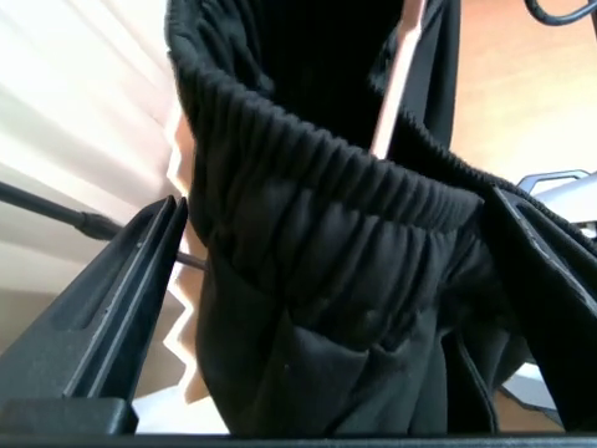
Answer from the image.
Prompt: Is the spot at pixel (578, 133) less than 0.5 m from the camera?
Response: no

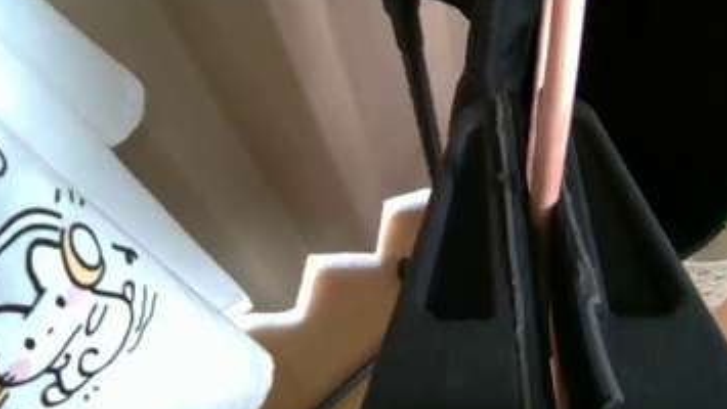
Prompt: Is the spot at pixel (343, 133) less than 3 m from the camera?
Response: yes

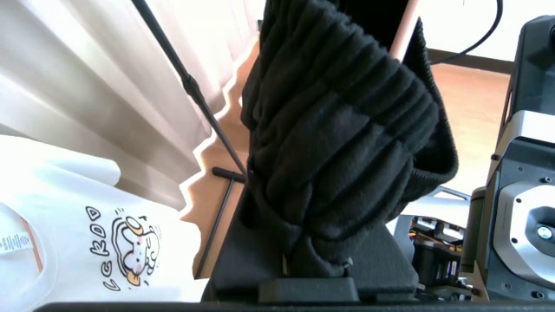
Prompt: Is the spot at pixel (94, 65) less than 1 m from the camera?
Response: yes

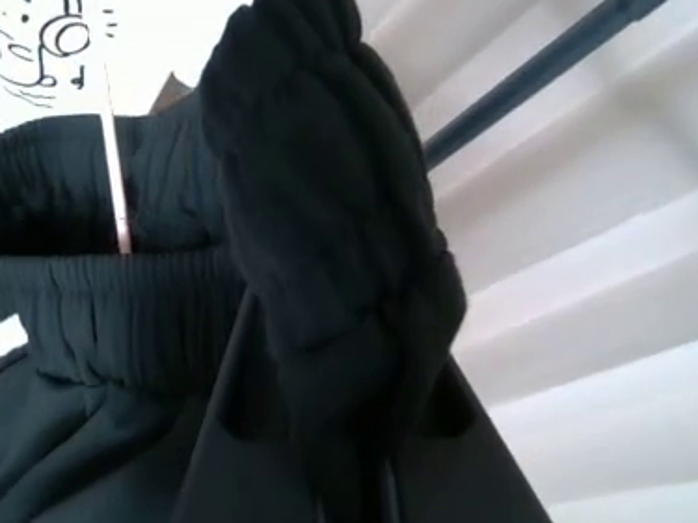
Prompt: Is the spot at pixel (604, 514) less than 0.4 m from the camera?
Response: no

